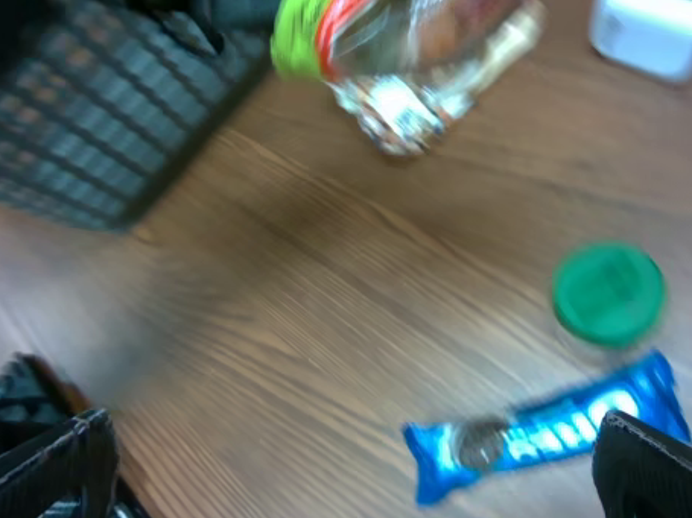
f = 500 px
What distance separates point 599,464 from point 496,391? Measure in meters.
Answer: about 0.309 m
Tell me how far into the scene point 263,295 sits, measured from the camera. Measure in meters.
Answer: about 0.506 m
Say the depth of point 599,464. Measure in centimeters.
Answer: about 9.3 cm
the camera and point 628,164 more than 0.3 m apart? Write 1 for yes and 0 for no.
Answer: 1
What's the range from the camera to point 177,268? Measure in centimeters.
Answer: about 56.6 cm
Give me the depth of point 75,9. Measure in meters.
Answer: about 0.418 m
